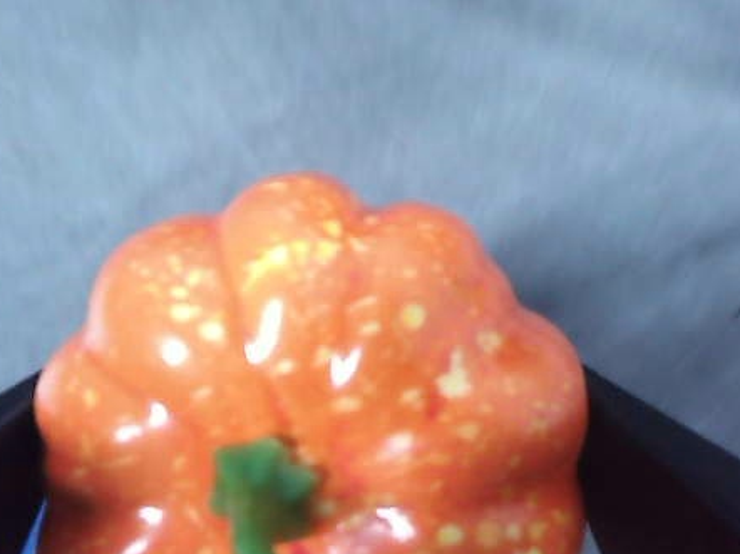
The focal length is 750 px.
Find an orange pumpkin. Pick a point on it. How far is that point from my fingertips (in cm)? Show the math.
Where the fingertips would meet: at (315, 389), depth ≈ 12.3 cm
Orange pumpkin: at (308, 407), depth ≈ 8.5 cm
Forward = object depth - fingertip depth = 8.5 - 12.3 = -3.8 cm
Right of the fingertips ≈ -0.1 cm
Down from the fingertips ≈ -0.7 cm
Distance = sqrt(forward^2 + right^2 + down^2) = sqrt((-3.8)^2 + (-0.1)^2 + (-0.7)^2) = 3.9 cm
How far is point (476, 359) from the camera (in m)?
0.090
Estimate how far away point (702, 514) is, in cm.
8.2
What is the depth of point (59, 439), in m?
0.093
